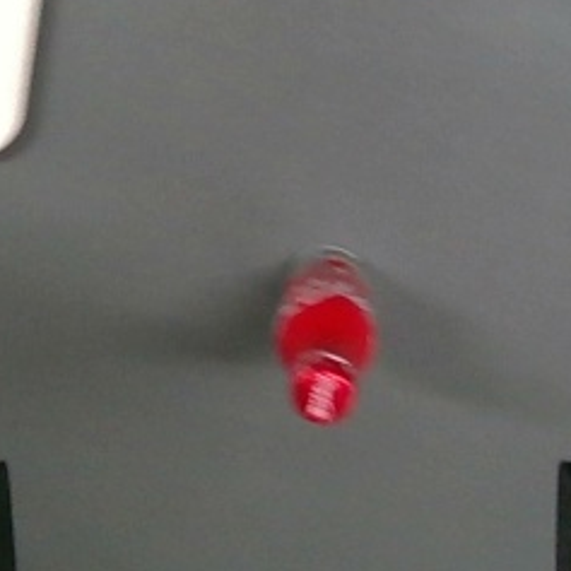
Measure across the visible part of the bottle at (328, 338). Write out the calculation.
Physical size ≈ 5.4 cm
Edges: (279, 352), (376, 326)
Size in the image = √((376 - 279)² + (352 - 326)²) = 100 px
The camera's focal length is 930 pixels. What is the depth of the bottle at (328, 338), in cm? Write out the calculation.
Depth = focal length · physical size / size in the image = 930 · 5.4 / 100 = 50.2 cm
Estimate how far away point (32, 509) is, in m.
0.624
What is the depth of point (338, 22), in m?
0.579
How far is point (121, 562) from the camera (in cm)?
62.8
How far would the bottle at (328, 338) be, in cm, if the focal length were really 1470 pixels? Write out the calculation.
Depth = focal length · physical size / size in the image = 1470 · 5.4 / 100 = 79.4 cm
